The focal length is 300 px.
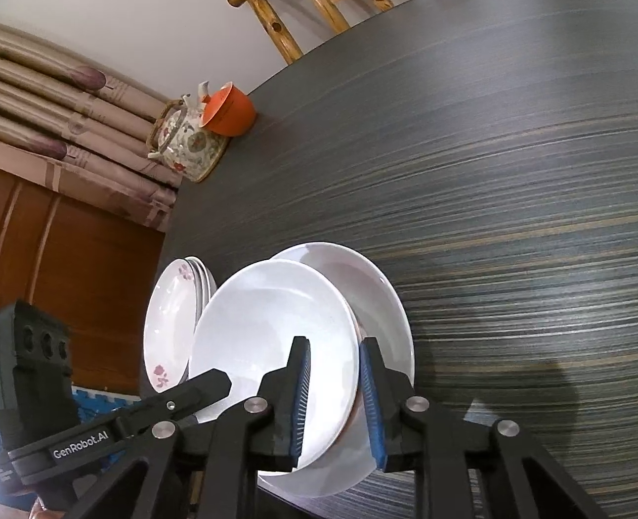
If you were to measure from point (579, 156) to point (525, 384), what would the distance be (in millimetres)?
148

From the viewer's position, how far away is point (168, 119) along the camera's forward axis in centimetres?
45.4

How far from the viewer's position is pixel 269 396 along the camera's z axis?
86mm

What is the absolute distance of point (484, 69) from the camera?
0.20m

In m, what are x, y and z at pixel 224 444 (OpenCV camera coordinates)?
(-0.023, 0.044, 0.061)

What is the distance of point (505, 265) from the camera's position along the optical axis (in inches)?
6.19

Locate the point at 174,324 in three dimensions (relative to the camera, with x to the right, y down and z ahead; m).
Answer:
(-0.201, 0.088, 0.383)

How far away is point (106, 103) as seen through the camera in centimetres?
69.2

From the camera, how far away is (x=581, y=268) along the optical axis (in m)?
0.12

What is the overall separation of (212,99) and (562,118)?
457 mm

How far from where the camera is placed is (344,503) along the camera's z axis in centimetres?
16.9

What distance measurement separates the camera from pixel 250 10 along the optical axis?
507mm

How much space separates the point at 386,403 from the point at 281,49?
64.2cm

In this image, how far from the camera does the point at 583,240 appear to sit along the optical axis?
0.412ft

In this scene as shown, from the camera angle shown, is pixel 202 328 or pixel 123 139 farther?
pixel 123 139

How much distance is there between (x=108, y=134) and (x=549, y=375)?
42.34 inches

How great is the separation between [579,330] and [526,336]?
33 mm

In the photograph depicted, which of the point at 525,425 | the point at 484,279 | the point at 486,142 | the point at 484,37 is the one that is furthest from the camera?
the point at 484,37

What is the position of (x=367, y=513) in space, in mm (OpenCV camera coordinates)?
(32, 176, 155)

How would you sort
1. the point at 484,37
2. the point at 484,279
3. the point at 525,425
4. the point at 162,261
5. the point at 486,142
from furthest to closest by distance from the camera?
the point at 162,261 → the point at 484,37 → the point at 486,142 → the point at 484,279 → the point at 525,425

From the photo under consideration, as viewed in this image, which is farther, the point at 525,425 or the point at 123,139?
the point at 123,139

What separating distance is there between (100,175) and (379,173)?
0.87 metres

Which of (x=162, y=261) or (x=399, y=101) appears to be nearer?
(x=399, y=101)
